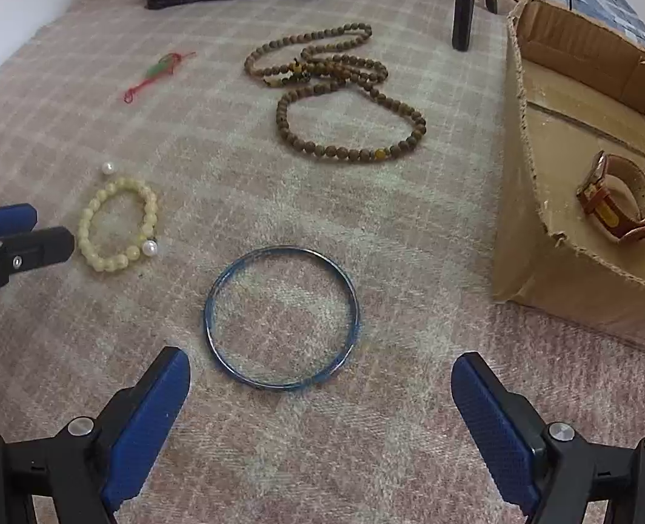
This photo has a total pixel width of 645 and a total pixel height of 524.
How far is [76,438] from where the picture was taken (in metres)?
0.06

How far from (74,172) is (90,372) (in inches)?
5.84

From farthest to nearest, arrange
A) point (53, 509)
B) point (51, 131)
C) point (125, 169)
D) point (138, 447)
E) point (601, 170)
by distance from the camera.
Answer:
point (51, 131), point (125, 169), point (601, 170), point (53, 509), point (138, 447)

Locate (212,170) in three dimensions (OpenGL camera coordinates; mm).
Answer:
(-65, 54, -209)

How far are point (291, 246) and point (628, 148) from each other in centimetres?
27.2

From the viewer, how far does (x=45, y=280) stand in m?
0.18

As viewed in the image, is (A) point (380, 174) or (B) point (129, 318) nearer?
(B) point (129, 318)

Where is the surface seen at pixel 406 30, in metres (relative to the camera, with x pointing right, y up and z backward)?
(0.079, 0.213, -0.291)

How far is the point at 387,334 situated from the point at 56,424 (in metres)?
0.17

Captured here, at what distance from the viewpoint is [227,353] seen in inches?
6.27

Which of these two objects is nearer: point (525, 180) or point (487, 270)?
point (525, 180)

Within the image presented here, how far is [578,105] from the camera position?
0.757 ft

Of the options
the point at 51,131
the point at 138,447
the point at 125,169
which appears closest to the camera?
the point at 138,447

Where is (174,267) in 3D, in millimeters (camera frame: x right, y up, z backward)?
(-75, -3, -180)

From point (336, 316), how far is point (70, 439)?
12.2 cm

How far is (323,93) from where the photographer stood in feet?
0.79

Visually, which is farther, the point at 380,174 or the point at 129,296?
the point at 380,174

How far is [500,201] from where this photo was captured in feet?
0.64

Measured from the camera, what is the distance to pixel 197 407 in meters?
0.15

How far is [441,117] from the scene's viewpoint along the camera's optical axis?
0.745 ft

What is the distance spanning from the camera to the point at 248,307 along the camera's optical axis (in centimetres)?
16.9

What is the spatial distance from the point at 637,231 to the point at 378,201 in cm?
15.4

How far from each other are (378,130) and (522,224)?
122 mm
